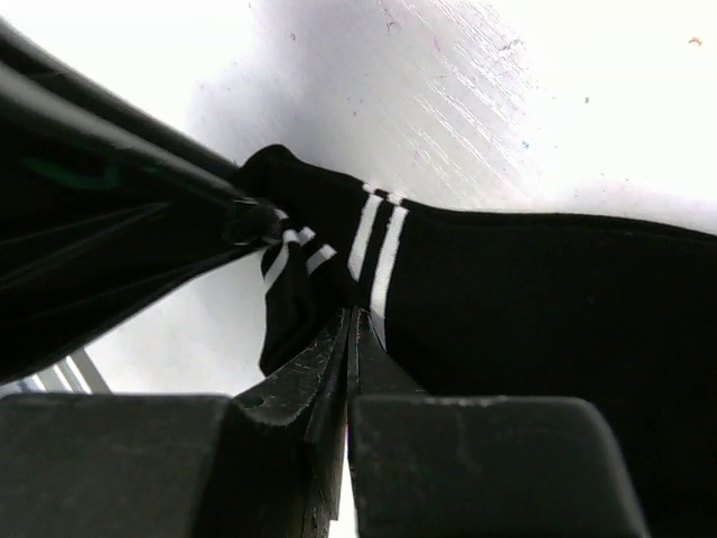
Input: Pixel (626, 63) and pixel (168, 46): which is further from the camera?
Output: pixel (168, 46)
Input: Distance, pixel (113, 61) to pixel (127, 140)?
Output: 12.8 centimeters
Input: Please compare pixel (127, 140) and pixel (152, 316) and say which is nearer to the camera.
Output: pixel (127, 140)
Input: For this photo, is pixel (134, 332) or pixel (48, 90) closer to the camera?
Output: pixel (48, 90)
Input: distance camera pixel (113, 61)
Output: 19.0 centimeters
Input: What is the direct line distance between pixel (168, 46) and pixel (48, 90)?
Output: 9.9 centimeters
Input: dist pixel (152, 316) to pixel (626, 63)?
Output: 21.1 centimeters
